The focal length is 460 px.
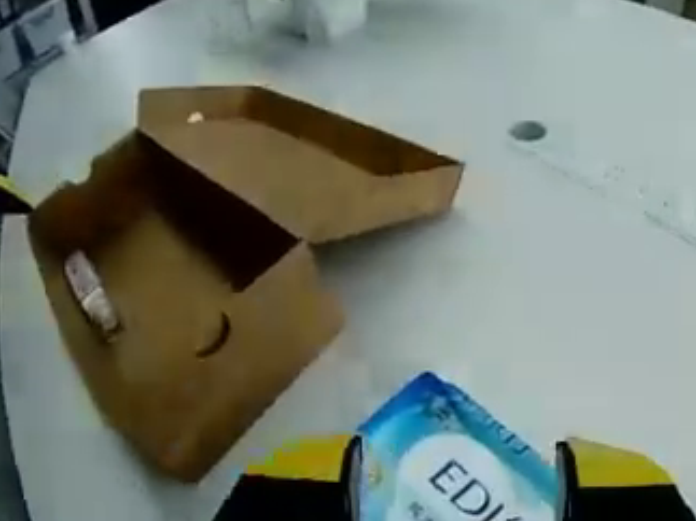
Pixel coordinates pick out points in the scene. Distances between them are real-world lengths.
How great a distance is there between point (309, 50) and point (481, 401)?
0.62 m

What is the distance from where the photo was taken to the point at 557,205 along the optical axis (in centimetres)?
35.7

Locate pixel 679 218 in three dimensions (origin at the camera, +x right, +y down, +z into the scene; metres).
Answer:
(0.282, -0.033, 0.316)

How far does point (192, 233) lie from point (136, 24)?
1.19 m

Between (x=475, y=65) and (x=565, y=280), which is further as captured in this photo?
(x=475, y=65)

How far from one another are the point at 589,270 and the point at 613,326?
5.2 centimetres

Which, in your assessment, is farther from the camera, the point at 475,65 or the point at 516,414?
the point at 475,65

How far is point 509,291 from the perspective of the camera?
312 millimetres

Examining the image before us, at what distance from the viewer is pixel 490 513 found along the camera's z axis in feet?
0.61

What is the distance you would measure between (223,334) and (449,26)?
64.8cm

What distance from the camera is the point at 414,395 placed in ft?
0.79

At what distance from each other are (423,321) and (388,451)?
11.5cm

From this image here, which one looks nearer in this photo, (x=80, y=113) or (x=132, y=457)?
(x=132, y=457)

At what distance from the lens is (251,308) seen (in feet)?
0.81

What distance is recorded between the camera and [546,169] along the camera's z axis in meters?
0.39

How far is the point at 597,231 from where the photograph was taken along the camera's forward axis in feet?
1.08

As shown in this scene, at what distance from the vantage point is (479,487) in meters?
0.20

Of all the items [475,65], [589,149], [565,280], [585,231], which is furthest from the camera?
[475,65]

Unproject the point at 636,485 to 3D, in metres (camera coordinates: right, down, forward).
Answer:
(0.055, 0.048, 0.071)

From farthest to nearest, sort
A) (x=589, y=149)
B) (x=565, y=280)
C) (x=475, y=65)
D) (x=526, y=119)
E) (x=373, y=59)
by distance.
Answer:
1. (x=373, y=59)
2. (x=475, y=65)
3. (x=526, y=119)
4. (x=589, y=149)
5. (x=565, y=280)

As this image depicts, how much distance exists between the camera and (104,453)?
0.952 feet

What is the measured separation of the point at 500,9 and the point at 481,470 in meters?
0.78

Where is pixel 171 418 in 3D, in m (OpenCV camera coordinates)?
(-0.100, 0.086, 0.228)
